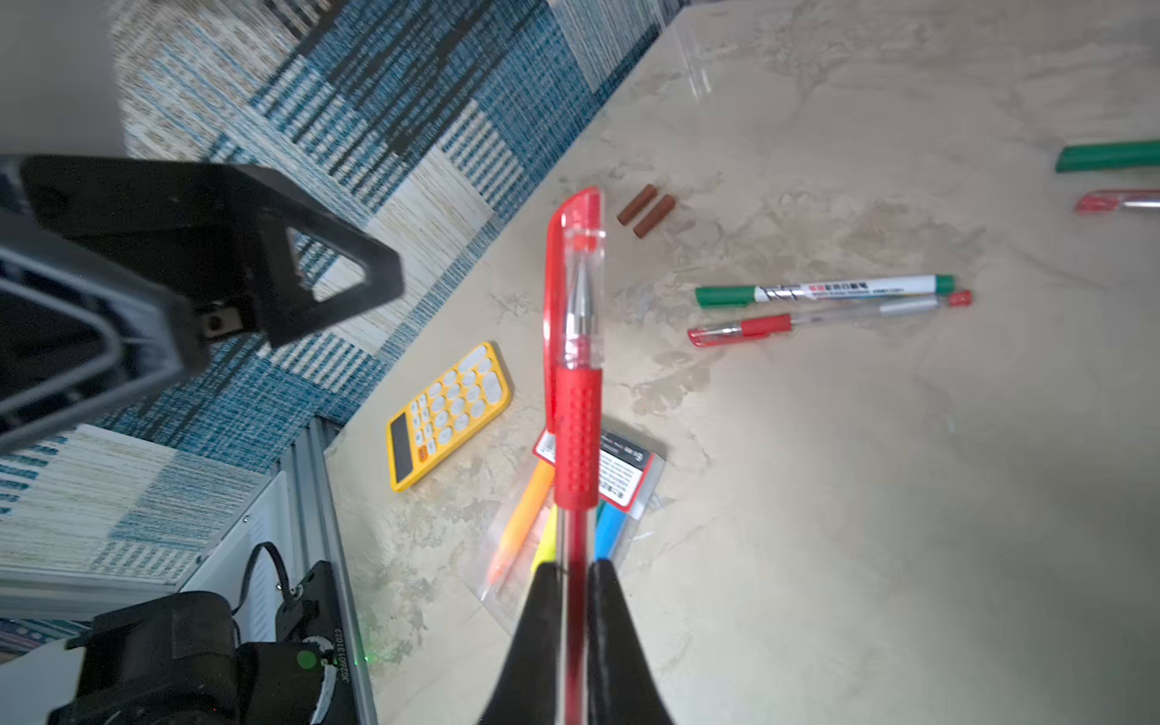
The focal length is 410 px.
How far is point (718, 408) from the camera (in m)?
0.27
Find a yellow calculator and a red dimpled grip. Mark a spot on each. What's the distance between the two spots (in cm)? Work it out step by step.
Yellow calculator: at (465, 399), depth ≈ 38.6 cm
Red dimpled grip: at (577, 383), depth ≈ 8.9 cm
Difference across the image ≈ 10.8 cm
Depth difference = 38.6 - 8.9 = 29.7 cm
Straight-line distance = √(difference across the image² + depth difference²) = √(10.8² + 29.7²) = 31.6 cm
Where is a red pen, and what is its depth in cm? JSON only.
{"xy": [574, 278], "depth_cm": 8.9}
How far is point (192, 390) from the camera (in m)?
0.47
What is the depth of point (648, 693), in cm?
6.0
